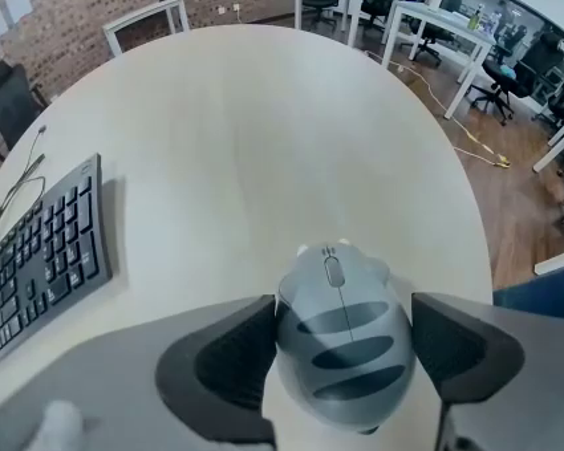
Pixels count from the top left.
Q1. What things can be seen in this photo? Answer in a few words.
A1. Mouse, keyboard, tables, office chairs, cables, brick wall

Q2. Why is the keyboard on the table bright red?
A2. The keyboard isn't red; it is dark, close to black.

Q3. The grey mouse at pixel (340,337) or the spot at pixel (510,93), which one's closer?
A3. grey mouse at pixel (340,337)

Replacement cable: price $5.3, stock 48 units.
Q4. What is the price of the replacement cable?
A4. The replacement cable costs $5.3.

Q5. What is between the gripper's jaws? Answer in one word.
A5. Mouse

